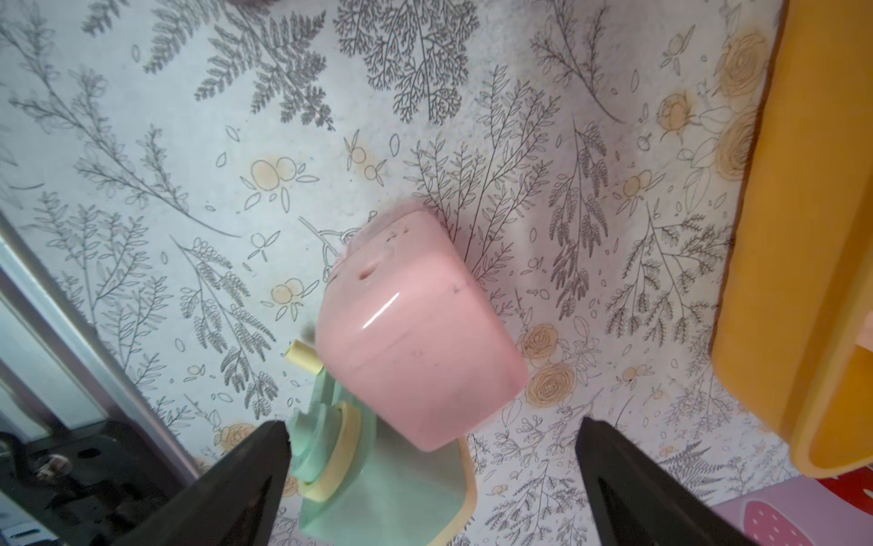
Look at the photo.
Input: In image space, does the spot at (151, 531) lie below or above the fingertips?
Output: In the frame, the spot at (151, 531) is below the fingertips.
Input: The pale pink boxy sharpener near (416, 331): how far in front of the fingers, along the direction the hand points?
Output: 0.013 m ahead.
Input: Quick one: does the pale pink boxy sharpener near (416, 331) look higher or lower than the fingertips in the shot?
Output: In the shot, the pale pink boxy sharpener near (416, 331) appears higher than the fingertips.
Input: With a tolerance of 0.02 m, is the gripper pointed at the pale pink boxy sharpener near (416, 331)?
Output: No.
